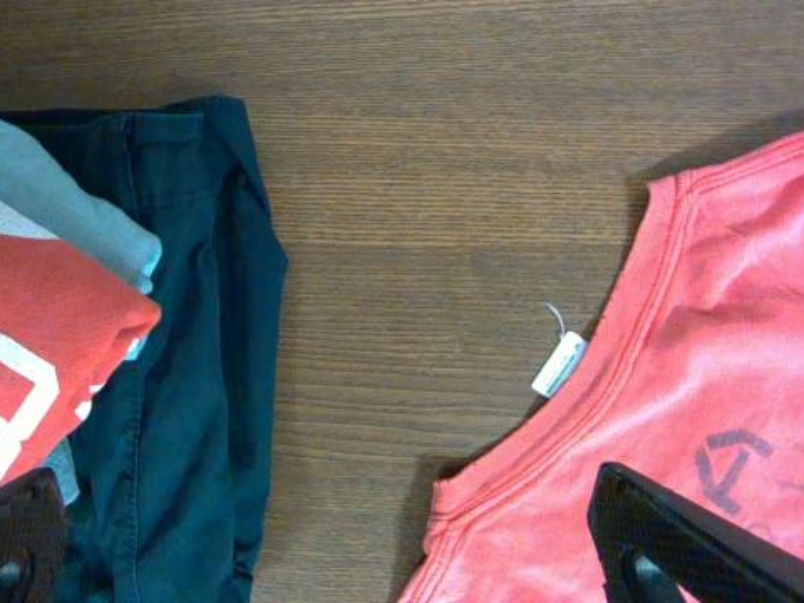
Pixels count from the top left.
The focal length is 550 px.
At what distance from the camera does the dark navy garment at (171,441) appear?
[a] 747 mm [b] 224 mm [c] 500 mm [d] 334 mm
b
Determine whether the red lettered shirt at (711,396) is within 500 mm of the end-effector fingertips.
[a] No [b] Yes
b
How far are the pincers' tips from the white tag?
[a] 192 mm [b] 281 mm
a
The gripper must shift which way to line up with the dark navy garment, left or right?
[a] left [b] right
a
